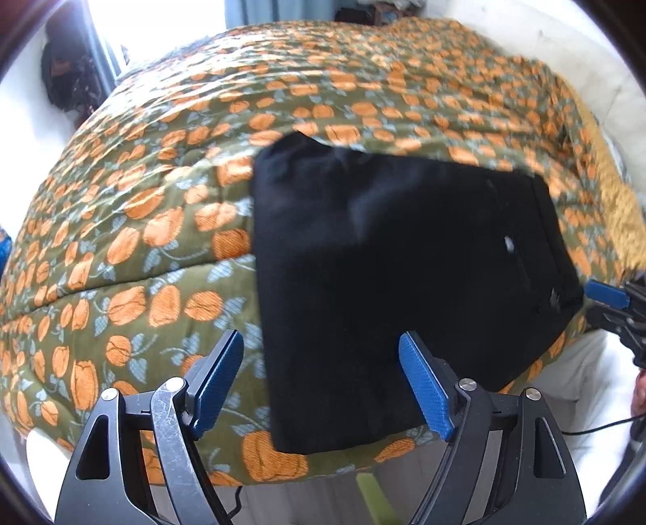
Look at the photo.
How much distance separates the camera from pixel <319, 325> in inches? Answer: 6.5 in
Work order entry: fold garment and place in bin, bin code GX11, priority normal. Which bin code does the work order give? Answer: The work order gives bin code GX11.
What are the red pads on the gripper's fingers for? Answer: The pads are blue, not red.
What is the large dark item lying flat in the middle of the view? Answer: A folded black garment
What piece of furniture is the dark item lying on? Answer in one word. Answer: Bed
